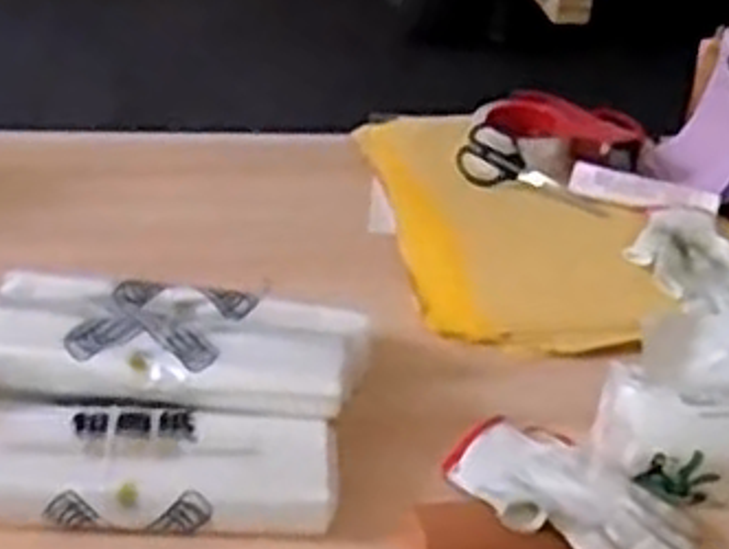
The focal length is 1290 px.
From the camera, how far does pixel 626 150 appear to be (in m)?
1.29

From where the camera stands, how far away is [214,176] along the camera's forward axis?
130.7cm

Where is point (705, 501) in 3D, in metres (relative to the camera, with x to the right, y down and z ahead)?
(0.246, 0.163, 0.938)

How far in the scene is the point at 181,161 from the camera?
1336 millimetres

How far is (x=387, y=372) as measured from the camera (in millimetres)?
1058

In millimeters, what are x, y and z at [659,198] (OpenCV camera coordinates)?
(287, -74, 1255)

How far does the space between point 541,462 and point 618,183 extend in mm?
438

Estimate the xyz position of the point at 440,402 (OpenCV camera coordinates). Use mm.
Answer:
(60, 102, 1032)

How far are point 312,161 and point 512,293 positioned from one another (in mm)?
296

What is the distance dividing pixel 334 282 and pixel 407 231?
0.11 metres

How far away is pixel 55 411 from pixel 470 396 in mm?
334

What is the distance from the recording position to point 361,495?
3.095 ft

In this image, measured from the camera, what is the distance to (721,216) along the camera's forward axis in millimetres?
1240

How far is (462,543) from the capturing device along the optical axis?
2.829ft

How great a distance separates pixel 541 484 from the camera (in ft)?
2.94

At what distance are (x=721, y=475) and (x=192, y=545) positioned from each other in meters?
0.38

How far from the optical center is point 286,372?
0.92 meters

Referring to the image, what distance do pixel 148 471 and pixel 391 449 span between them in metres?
0.20
